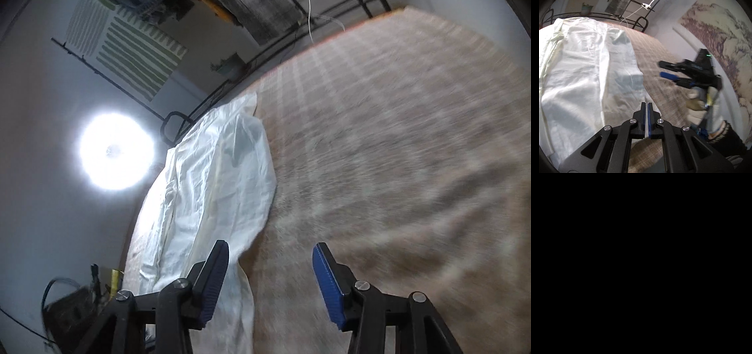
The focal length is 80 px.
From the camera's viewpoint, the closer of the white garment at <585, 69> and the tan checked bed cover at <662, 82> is the white garment.
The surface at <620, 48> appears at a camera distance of 9 inches.
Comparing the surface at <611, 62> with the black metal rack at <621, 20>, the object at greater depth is the black metal rack at <621, 20>.
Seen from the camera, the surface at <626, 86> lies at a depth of 7 inches.
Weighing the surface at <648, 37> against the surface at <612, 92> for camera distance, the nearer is the surface at <612, 92>.
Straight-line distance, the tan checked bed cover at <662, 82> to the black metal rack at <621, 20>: 41 inches.
